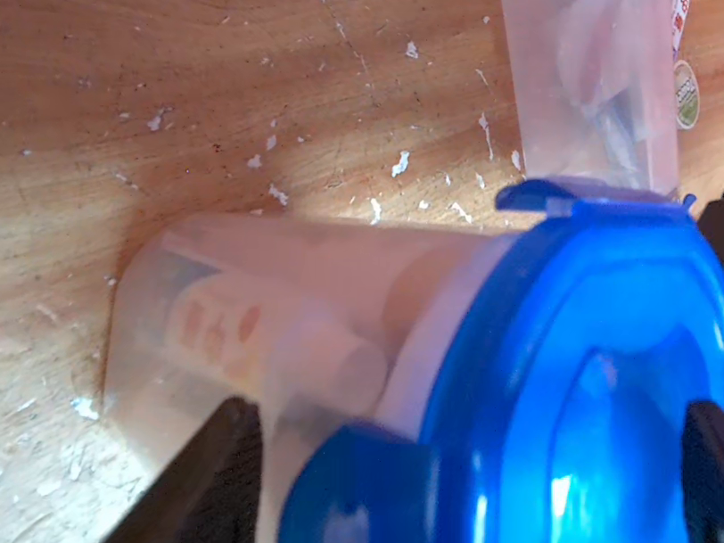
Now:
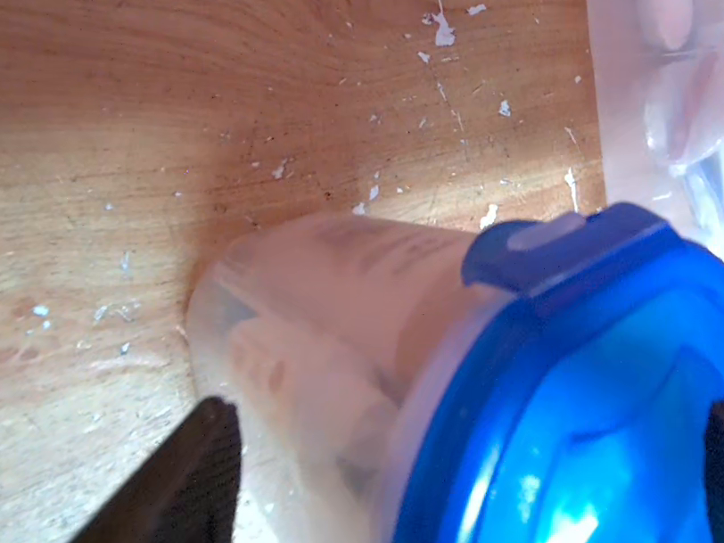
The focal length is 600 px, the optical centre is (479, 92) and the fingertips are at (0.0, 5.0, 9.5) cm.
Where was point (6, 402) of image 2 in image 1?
out of view
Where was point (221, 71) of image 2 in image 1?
[73, 8]
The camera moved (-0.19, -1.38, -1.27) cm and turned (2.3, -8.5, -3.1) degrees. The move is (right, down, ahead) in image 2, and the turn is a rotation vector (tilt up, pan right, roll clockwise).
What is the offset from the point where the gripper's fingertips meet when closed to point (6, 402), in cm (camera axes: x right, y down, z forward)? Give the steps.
Match in image 1: out of view, so can't triangulate
Depth ≈ 15.5 cm
Right of the camera ≈ -12.3 cm
Down from the camera ≈ 7.5 cm
Offset = (right, down, depth) − fingertips = (-12.3, 7.5, 15.5) − (0.0, 5.0, 9.5) = (-12.3, 2.5, 6.0) cm
Is that point where the fingertips would close? no
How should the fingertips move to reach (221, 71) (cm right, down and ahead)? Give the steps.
Match in image 1: (73, 8)
Lens distortion: small
Corrected for the turn = (73, 8) rotated by (-2.3, 8.5, 3.1) degrees = (197, 21)
Shift in y = 21 − 71 = -50 px
Pixels from centre = 21 − 92 = -71 px
Depth = (focal length × move down − pixels from centre × move ahead) ÷ shift = (600 × (-1.38) − (-71) × (-1.27)) ÷ (-50) = (-828 − 90.17) ÷ (-50) = -918.17 ÷ (-50) = 18.4 cm
Right of the camera = (x − centre x) × depth ÷ focal length = (221 − 479) × 18.4 ÷ 600 = -7.9 cm
Down from the camera = (y − centre y) × depth ÷ focal length = (71 − 92) × 18.4 ÷ 600 = -0.6 cm
Offset = (right, down, depth) − fingertips = (-7.9, -0.6, 18.4) − (0.0, 5.0, 9.5) = (-7.9, -5.6, 8.9) cm
Is that point where the fingertips would close? no
